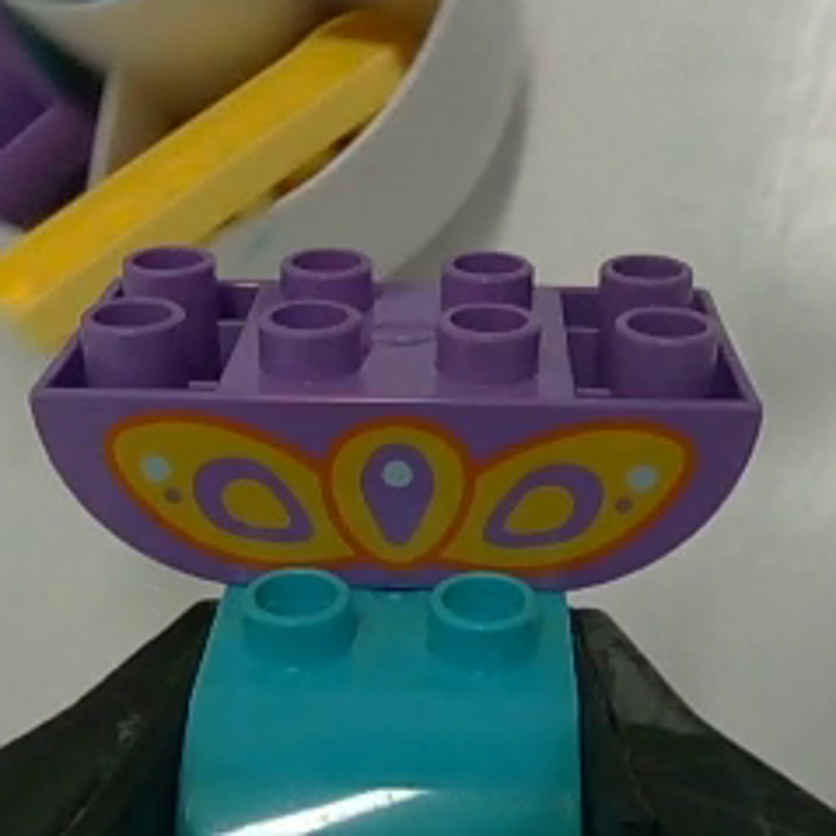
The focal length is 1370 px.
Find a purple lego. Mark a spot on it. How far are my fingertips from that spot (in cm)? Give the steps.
Where the fingertips would meet: pixel (396, 641), depth ≈ 14.9 cm
Purple lego: pixel (320, 418), depth ≈ 11.6 cm
Ahead = object depth − fingertip depth = 11.6 − 14.9 = -3.3 cm
Right of the fingertips ≈ -0.5 cm
Down from the fingertips ≈ -2.3 cm
Straight-line distance = √(ahead² + right² + down²) = √((-3.3)² + (-0.5)² + (-2.3)²) = 4.1 cm
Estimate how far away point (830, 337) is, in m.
0.34
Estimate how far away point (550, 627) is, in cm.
11.8
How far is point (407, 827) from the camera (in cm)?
10.3
